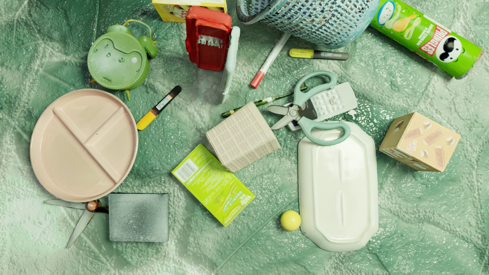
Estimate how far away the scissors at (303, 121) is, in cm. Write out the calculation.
Edge pixels: (270, 127), (350, 127)
True size across the line of sight ≈ 15.7 cm
Size in pixels = 350 − 270 = 80 px
Focal length ≈ 350 px
Depth = focal length × true size ÷ size in pixels = 350 × 15.7 ÷ 80 = 68.7 cm
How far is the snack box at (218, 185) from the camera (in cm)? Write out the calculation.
Edge pixels: (185, 157), (241, 212)
True size across the line of sight ≈ 15.7 cm
Size in pixels = √((241 − 185)² + (212 − 157)²) = 78 px
Depth = focal length × true size ÷ size in pixels = 350 × 15.7 ÷ 78 = 70.4 cm
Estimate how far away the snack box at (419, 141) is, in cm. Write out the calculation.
Edge pixels: (389, 126), (450, 158)
True size across the line of sight ≈ 13.2 cm
Size in pixels = √((450 − 389)² + (158 − 126)²) = 69 px
Depth = focal length × true size ÷ size in pixels = 350 × 13.2 ÷ 69 = 67.0 cm
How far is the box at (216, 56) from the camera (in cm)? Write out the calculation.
Edge pixels: (231, 23), (221, 102)
True size across the line of sight ≈ 14.5 cm
Size in pixels = √((231 − 221)² + (102 − 23)²) = 80 px
Depth = focal length × true size ÷ size in pixels = 350 × 14.5 ÷ 80 = 63.4 cm
